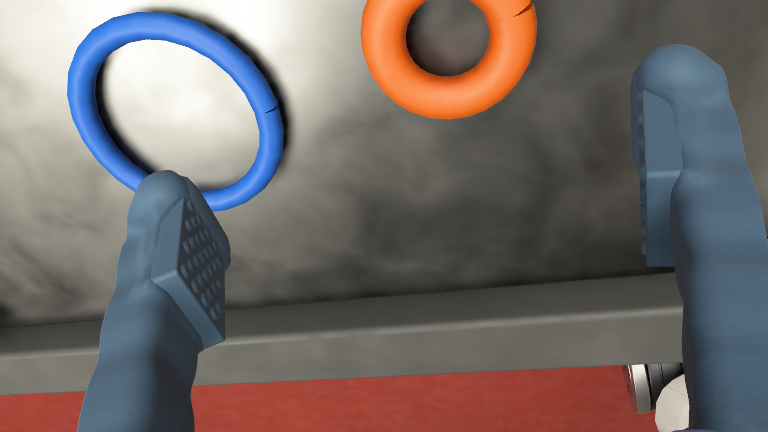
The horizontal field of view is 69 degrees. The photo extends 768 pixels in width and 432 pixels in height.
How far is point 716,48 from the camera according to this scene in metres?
0.267

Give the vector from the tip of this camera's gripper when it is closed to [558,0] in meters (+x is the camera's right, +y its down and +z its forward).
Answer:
(0.076, -0.088, 0.128)

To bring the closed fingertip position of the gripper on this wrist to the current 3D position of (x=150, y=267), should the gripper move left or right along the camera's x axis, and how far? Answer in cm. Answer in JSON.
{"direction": "left", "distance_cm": 5.2}

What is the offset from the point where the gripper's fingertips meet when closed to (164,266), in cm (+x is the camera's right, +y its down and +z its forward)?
(-4.9, 2.3, -2.5)

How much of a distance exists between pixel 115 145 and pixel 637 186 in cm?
30.7

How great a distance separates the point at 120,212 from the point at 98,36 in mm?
129

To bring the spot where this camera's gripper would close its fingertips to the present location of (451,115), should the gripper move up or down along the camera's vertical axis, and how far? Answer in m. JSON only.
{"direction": "up", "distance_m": 0.038}

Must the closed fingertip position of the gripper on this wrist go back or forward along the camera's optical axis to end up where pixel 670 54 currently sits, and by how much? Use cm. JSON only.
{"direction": "back", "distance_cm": 2.8}

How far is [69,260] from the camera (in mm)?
407

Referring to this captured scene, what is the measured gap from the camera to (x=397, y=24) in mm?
259

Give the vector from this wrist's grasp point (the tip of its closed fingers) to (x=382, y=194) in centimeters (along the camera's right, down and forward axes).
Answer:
(-0.6, 0.0, 20.5)

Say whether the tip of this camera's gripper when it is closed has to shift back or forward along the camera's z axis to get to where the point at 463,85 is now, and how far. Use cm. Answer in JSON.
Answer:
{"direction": "forward", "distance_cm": 13.9}

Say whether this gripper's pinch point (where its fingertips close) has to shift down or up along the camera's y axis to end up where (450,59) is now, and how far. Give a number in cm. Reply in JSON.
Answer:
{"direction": "up", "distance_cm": 6.7}

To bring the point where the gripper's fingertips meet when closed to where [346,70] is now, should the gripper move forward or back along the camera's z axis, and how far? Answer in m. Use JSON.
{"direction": "forward", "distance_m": 0.160}

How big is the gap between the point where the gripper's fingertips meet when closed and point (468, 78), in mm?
154

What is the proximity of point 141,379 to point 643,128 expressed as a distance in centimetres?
9.6

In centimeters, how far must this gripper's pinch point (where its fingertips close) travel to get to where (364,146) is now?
18.9

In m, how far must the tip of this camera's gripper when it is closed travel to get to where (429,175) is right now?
0.195

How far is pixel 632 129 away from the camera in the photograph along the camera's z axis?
0.395ft

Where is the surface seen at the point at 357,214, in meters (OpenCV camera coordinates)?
(-0.017, -0.001, 0.352)
